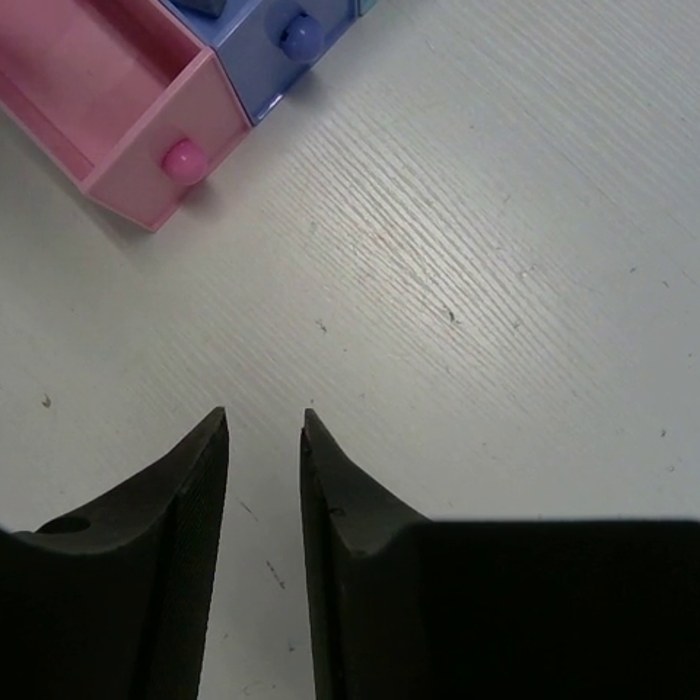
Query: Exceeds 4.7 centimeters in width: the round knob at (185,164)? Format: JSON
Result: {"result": false}
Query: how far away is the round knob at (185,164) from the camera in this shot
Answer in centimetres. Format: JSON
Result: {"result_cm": 24.9}
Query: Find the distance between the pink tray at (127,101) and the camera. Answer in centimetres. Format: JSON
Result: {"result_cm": 29.3}
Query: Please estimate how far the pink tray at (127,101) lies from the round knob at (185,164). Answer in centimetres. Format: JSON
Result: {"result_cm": 7.5}
